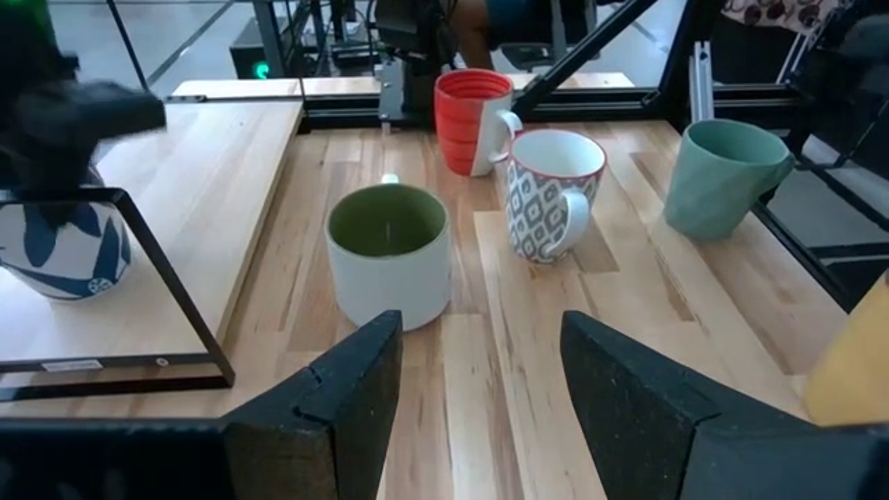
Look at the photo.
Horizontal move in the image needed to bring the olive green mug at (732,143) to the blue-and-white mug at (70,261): left.
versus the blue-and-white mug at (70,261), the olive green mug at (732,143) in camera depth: farther
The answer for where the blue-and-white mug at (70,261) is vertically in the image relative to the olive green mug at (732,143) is down.
